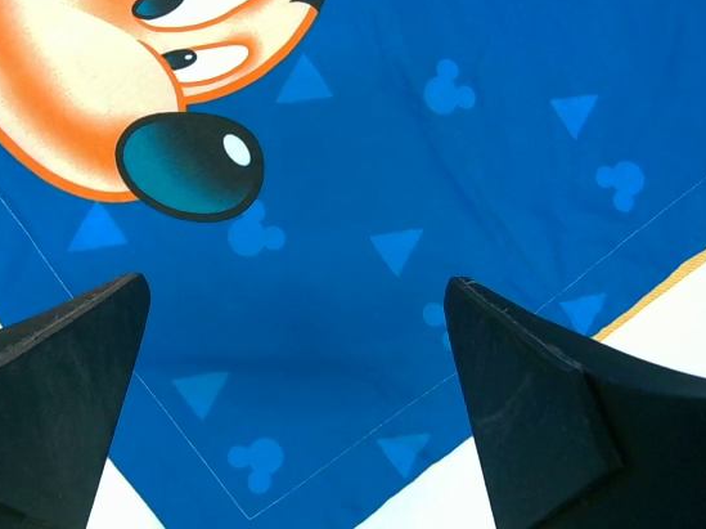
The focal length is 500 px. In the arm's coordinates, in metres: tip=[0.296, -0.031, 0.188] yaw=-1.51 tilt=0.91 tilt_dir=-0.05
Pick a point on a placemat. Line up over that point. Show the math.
Placemat: pixel (486, 167)
Going straight down, the gripper lands at: (268, 260)
Error right in the picture: about 0.143 m
Error up in the picture: about 0.061 m
Picture right, in the arm's axes = (cos(yaw), sin(yaw)) = (cos(-1.51), sin(-1.51)) = (0.061, -0.998)
Picture up, in the arm's axes = (-sin(yaw), cos(yaw)) = (0.998, 0.061)
Move = error right * picture right + error up * picture up = 0.143 * (0.061, -0.998) + 0.061 * (0.998, 0.061) = (0.070, -0.139) m
Goal = tip + move = (0.296, -0.031) + (0.070, -0.139) = (0.366, -0.170) m
Length of the move = sqrt(0.070^2 + (-0.139)^2) = 0.156 m
Lined up to begin with (within 0.02 m)? 0.156 >= 0.02, so no
